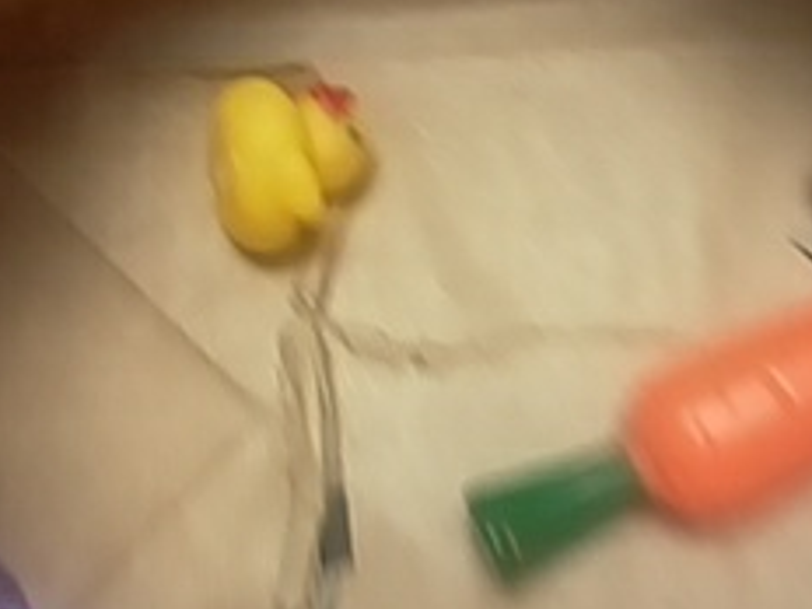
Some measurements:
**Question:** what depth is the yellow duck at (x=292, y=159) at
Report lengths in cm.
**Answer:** 21.4 cm.

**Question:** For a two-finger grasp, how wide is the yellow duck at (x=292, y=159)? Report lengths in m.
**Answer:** 0.030 m.

